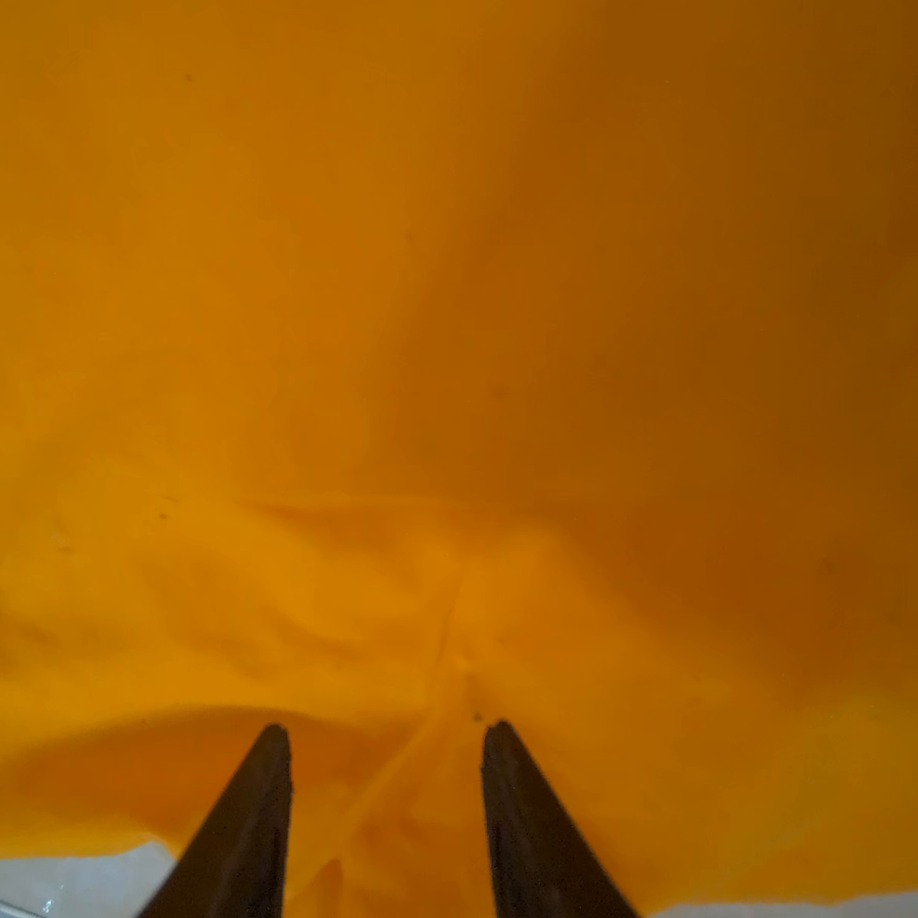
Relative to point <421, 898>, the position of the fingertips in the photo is higher.
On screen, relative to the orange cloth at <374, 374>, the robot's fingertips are lower.
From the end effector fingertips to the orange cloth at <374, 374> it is 6.9 centimeters.
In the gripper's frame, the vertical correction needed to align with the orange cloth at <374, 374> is 5.2 centimeters up.
